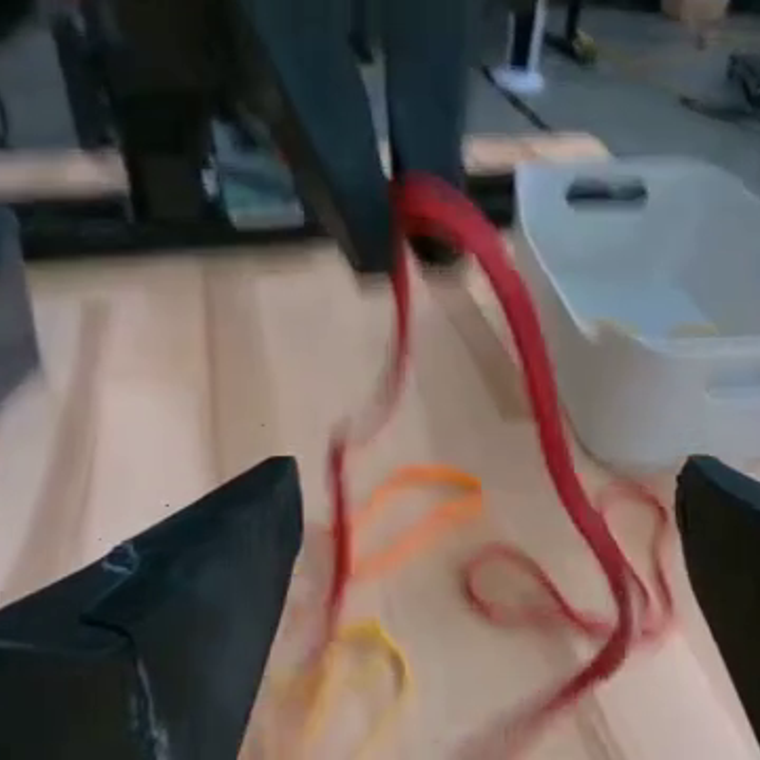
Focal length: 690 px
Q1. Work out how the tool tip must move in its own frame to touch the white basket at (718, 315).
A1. 16.8 cm right; 6.0 cm down; 32.0 cm forward

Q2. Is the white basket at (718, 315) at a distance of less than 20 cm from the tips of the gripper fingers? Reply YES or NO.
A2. NO

